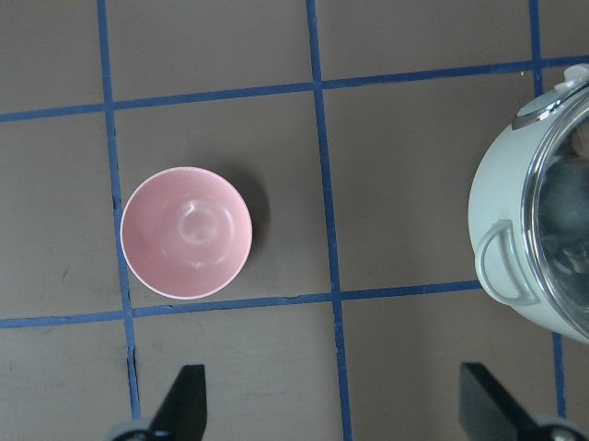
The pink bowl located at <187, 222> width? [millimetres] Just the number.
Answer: 133
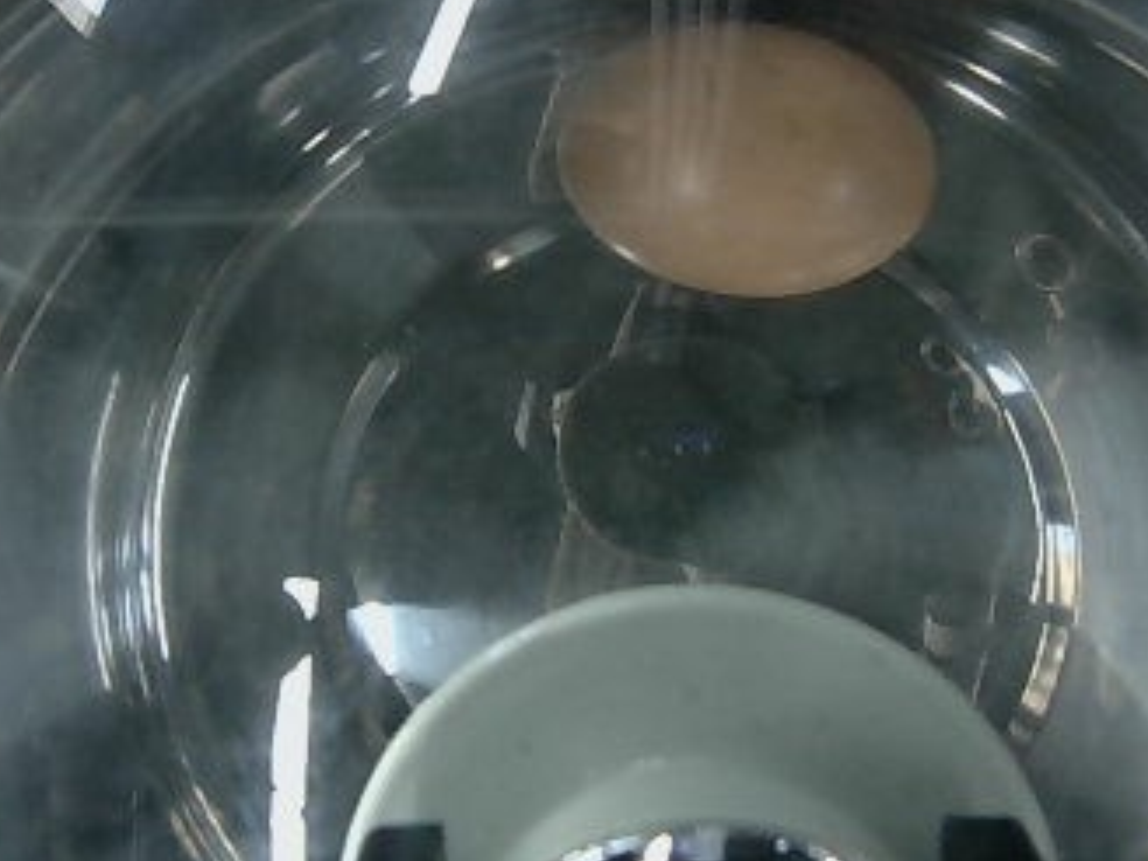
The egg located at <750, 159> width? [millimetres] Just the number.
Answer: 60
